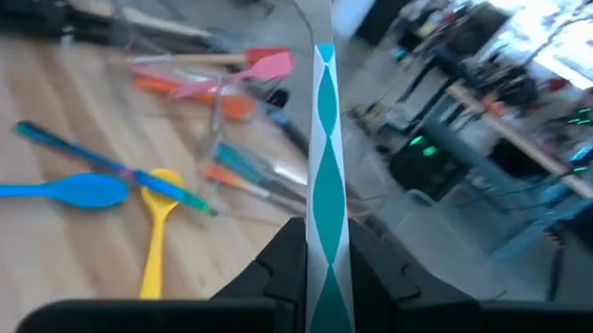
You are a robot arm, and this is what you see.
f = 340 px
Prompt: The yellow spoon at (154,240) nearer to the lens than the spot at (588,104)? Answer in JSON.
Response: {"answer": true}

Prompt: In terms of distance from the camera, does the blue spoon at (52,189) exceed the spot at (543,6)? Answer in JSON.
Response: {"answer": false}

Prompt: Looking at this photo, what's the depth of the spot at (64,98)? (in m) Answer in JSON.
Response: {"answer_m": 0.42}

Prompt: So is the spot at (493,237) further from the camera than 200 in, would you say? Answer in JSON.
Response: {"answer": false}

